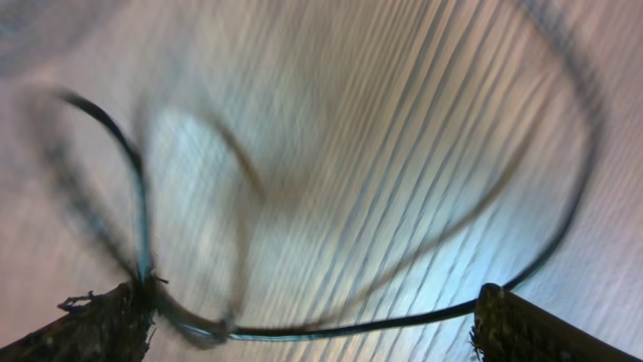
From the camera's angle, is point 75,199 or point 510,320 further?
point 75,199

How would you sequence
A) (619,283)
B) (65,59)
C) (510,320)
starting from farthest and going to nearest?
(619,283) → (65,59) → (510,320)

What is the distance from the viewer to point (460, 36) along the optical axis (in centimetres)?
16.6

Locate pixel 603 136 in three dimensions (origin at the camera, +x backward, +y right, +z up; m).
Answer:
(-0.179, 0.154, 0.024)

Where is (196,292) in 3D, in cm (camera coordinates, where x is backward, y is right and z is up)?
(-18.1, -6.9, -6.2)

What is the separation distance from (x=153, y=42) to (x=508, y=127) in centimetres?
18.7

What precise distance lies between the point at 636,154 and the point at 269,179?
203mm

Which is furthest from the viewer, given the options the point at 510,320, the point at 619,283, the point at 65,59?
the point at 619,283

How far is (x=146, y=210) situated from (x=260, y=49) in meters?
0.103

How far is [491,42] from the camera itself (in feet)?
0.549

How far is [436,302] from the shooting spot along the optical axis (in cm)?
19.0

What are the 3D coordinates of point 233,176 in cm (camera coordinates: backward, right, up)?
(-17.2, -4.6, 0.2)

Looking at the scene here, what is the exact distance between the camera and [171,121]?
0.542ft

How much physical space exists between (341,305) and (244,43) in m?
0.150

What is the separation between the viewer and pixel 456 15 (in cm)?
16.4

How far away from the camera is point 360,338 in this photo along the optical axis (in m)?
0.191

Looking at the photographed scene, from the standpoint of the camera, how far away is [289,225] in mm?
178

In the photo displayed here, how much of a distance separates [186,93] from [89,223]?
0.087 metres

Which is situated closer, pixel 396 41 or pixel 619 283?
pixel 396 41

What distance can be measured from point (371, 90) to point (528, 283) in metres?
0.145

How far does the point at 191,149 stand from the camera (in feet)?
0.552

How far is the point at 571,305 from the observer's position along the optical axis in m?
0.195

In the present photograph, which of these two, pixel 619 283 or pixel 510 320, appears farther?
pixel 619 283
